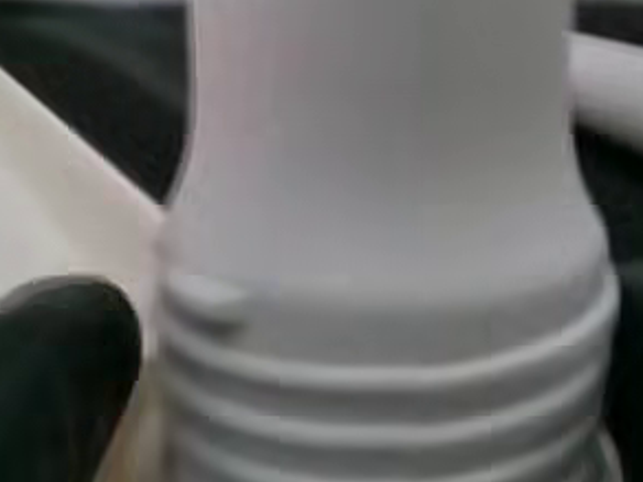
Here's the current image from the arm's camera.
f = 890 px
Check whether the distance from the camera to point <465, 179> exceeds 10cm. No.
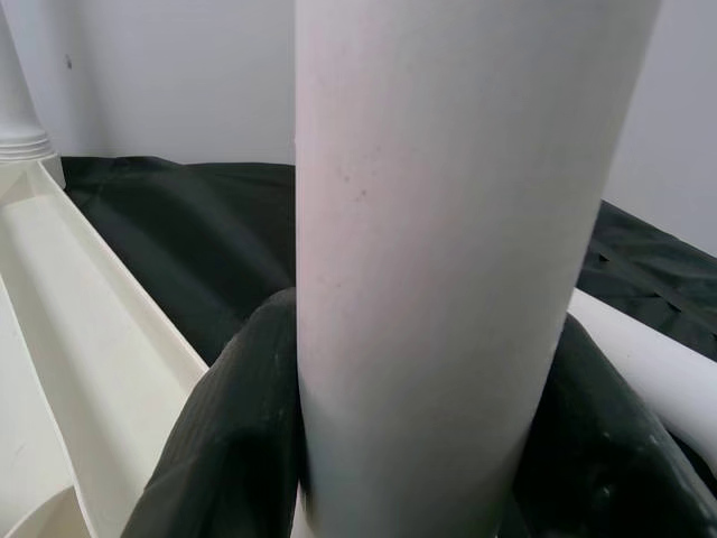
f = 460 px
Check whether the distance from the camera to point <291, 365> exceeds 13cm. No.
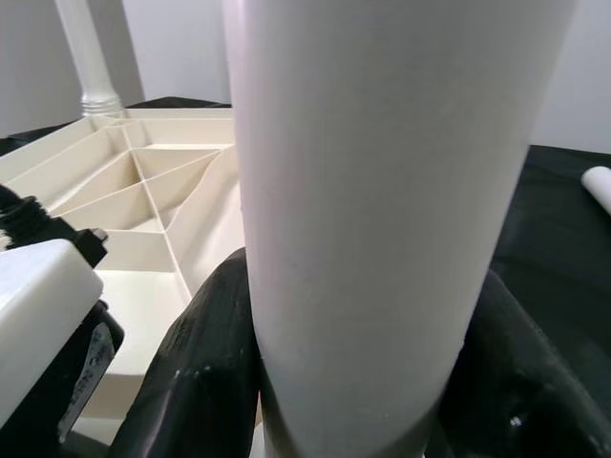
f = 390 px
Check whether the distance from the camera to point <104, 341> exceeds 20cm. No.
